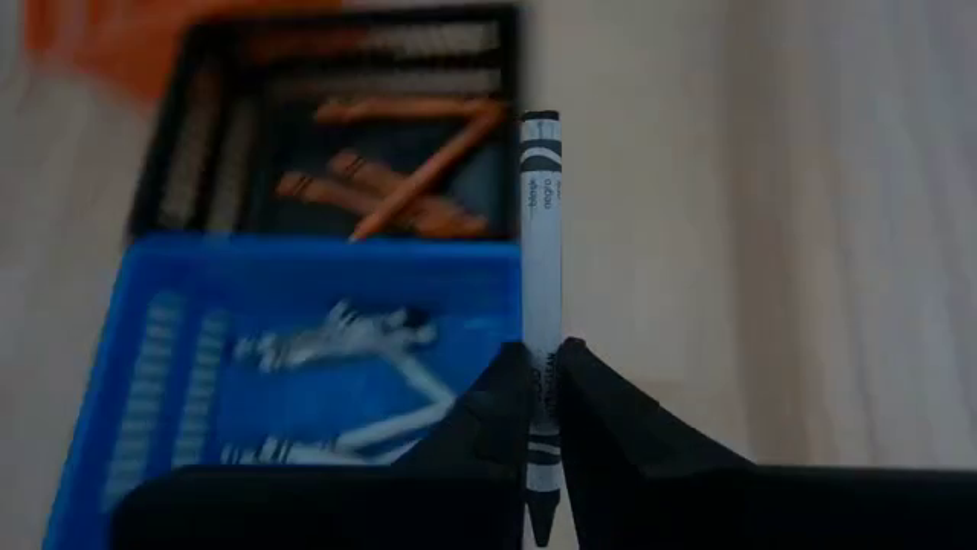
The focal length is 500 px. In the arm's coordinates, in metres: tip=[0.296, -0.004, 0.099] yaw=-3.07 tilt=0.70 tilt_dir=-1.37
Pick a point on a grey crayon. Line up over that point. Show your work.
Grey crayon: at (538, 229)
Where the gripper would land: (547, 404)
Error right in the image: about 0.000 m
Error up in the image: about 0.023 m
Image right, in the arm's axes = (cos(yaw), sin(yaw)) = (cos(-3.07), sin(-3.07)) = (-0.997, -0.072)
Image up, in the arm's axes = (-sin(yaw), cos(yaw)) = (0.072, -0.997)
Move = error right * image right + error up * image up = 0.000 * (-0.997, -0.072) + 0.023 * (0.072, -0.997) = (0.002, -0.023) m
Goal = tip + move = (0.296, -0.004) + (0.002, -0.023) = (0.298, -0.027) m
Length of the move = sqrt(0.002^2 + (-0.023)^2) = 0.023 m
Lined up before moving (within 0.02 m)? 0.023 >= 0.02, so no
